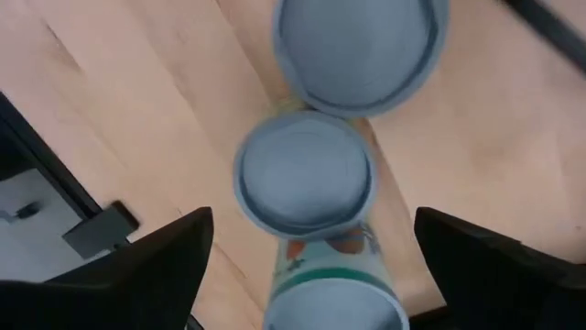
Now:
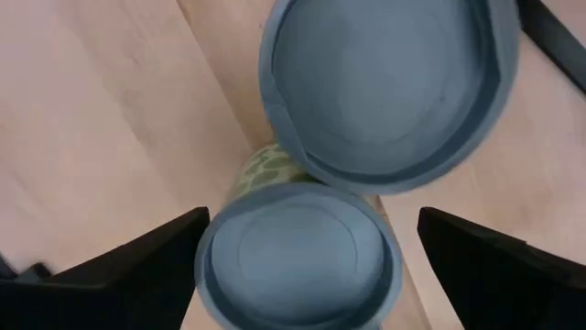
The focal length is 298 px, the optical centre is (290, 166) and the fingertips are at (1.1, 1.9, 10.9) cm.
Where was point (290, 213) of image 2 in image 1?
[298, 136]
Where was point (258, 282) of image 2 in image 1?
[276, 191]
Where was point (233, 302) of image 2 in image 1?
[258, 206]
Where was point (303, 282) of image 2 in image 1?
[308, 191]
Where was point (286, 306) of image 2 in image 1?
[296, 209]
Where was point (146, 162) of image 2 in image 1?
[191, 117]
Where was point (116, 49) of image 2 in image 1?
[167, 31]
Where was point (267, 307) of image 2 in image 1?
[283, 210]
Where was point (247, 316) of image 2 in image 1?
[269, 216]
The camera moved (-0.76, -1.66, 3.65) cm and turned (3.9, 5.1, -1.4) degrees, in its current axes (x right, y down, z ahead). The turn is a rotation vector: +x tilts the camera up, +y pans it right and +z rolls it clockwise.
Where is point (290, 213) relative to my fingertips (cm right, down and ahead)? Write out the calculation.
Same point in image 1: (298, 136)
Lens distortion: small
Corrected for the turn = (298, 136) rotated by (-3.9, -5.1, 1.4) degrees = (272, 156)
Shift in y = 156 − 213 = -57 px
Pixels from centre = 156 − 166 = -10 px
Depth = (focal length × move down − pixels from centre × move ahead) ÷ shift = (298 × (-1.66) − (-10) × 3.65) ÷ (-57) = (-494.68 − (-36.5)) ÷ (-57) = -458.18 ÷ (-57) = 8.0 cm
Right of the camera = (x − centre x) × depth ÷ focal length = (290 − 290) × 8.0 ÷ 298 = 0.0 cm
Down from the camera = (y − centre y) × depth ÷ focal length = (213 − 166) × 8.0 ÷ 298 = 1.3 cm
From the fingertips = (right, down, depth) − fingertips = (0.0, 1.3, 8.0) − (1.1, 1.9, 10.9) = (-1.1, -0.6, -2.9) cm
Between the fingers? maybe
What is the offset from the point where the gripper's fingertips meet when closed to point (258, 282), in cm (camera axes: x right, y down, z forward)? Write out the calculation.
Same point in image 1: (276, 191)
Lens distortion: small
Corrected for the turn = (276, 191) rotated by (-3.9, -5.1, 1.4) degrees = (248, 211)
Shift in y = 211 − 282 = -71 px
Pixels from centre = 211 − 166 = 45 px
Depth = (focal length × move down − pixels from centre × move ahead) ÷ shift = (298 × (-1.66) − 45 × 3.65) ÷ (-71) = (-494.68 − 164.25) ÷ (-71) = -658.93 ÷ (-71) = 9.3 cm
Right of the camera = (x − centre x) × depth ÷ focal length = (258 − 290) × 9.3 ÷ 298 = -1.0 cm
Down from the camera = (y − centre y) × depth ÷ focal length = (282 − 166) × 9.3 ÷ 298 = 3.6 cm
From the fingertips = (right, down, depth) − fingertips = (-1.0, 3.6, 9.3) − (1.1, 1.9, 10.9) = (-2.1, 1.7, -1.6) cm
Between the fingers? maybe
